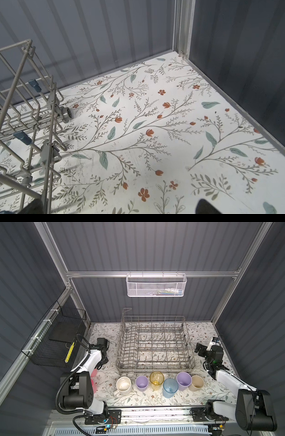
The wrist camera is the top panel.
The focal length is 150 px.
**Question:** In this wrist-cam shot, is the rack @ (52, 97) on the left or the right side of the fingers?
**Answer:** For the rack @ (52, 97), it's left.

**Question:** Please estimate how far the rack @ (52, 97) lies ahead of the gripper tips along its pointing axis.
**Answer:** Close to 20.8 centimetres.

